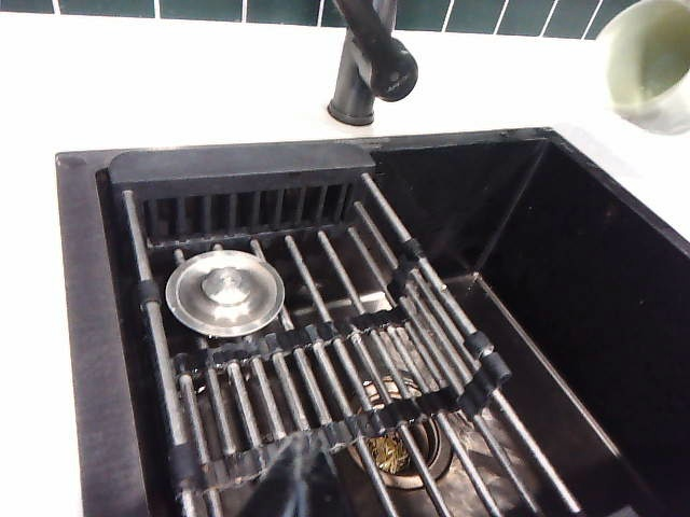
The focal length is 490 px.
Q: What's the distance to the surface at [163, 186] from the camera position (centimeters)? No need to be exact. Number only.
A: 36
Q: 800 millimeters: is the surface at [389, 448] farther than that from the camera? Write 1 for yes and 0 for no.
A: 0
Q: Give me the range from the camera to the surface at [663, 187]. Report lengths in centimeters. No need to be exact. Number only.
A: 52
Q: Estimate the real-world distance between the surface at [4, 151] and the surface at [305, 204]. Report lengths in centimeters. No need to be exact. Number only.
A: 22
